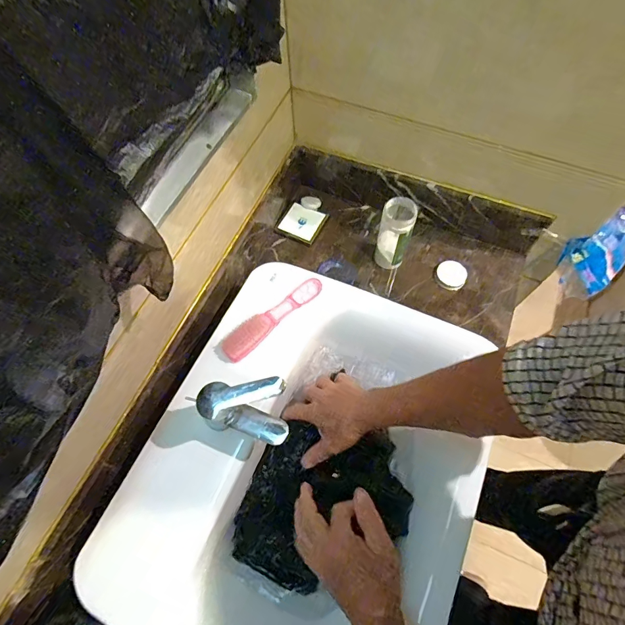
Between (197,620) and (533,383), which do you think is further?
(197,620)

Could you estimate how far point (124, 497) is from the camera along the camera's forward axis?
53.6cm

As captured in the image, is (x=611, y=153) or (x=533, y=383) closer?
(x=533, y=383)

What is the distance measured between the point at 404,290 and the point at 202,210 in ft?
1.36

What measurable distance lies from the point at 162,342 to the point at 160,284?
0.21m

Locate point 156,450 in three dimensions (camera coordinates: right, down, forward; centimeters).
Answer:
(-22.4, 19.9, 55.7)

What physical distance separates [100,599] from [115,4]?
0.65 meters

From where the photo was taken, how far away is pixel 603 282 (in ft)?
2.56

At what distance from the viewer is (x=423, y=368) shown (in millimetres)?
653

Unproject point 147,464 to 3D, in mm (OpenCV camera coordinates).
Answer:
(-234, 215, 550)

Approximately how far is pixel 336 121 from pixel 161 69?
40.3 centimetres

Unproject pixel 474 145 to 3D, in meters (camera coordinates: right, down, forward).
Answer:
(0.274, -0.282, 0.656)

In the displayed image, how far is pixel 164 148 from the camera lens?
0.41m

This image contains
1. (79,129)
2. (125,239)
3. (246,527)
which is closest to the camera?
(79,129)

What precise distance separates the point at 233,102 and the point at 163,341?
364mm

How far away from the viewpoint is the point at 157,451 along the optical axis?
55.7 centimetres

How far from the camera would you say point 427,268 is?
79.1 cm

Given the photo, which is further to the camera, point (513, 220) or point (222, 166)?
point (513, 220)

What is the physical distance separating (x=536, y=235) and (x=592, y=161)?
0.17 metres

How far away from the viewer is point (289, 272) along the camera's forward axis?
67.2 centimetres

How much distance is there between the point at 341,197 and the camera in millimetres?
839

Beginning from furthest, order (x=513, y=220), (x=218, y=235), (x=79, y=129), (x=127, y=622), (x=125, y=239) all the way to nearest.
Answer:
(x=513, y=220) → (x=218, y=235) → (x=127, y=622) → (x=125, y=239) → (x=79, y=129)

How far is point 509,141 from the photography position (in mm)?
627
